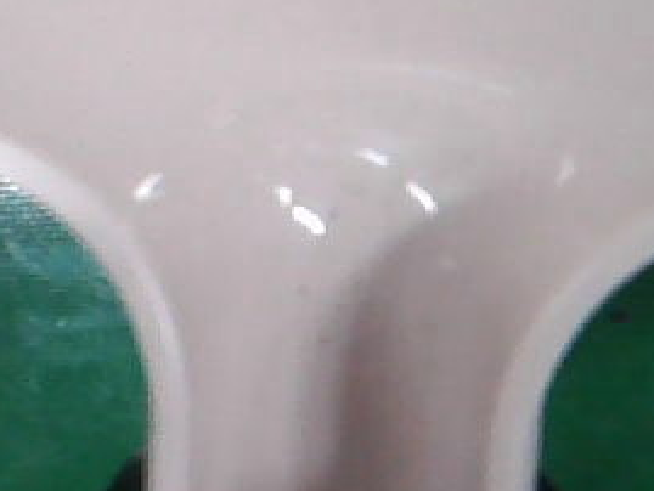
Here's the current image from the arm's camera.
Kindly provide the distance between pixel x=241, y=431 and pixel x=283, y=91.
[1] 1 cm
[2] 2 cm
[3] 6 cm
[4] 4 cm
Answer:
[4] 4 cm
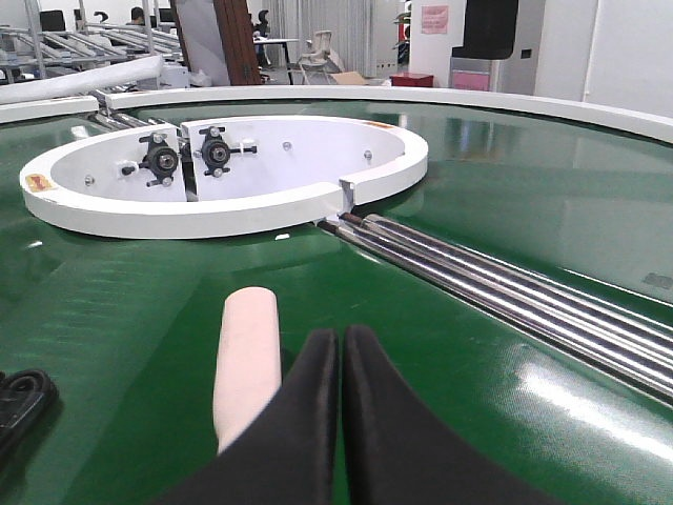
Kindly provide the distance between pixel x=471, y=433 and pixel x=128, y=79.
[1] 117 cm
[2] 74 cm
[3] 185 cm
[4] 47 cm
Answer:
[3] 185 cm
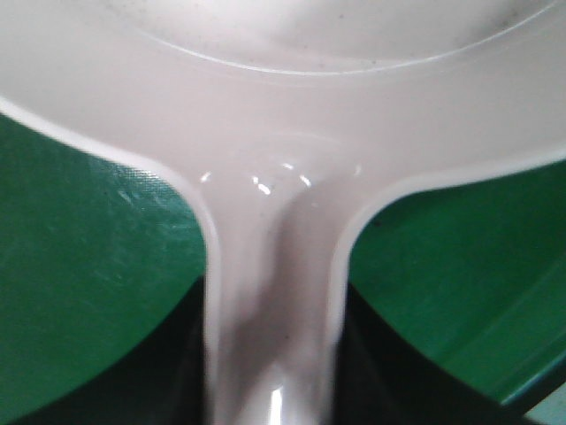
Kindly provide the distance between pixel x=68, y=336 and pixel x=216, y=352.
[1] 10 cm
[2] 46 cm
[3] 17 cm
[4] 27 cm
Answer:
[3] 17 cm
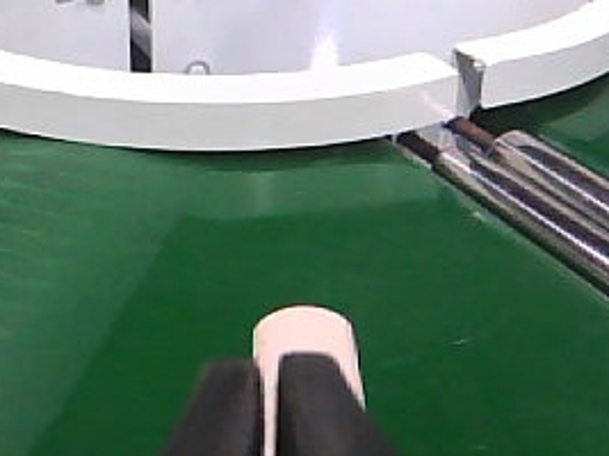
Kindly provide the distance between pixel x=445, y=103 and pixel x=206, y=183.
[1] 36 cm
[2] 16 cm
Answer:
[2] 16 cm
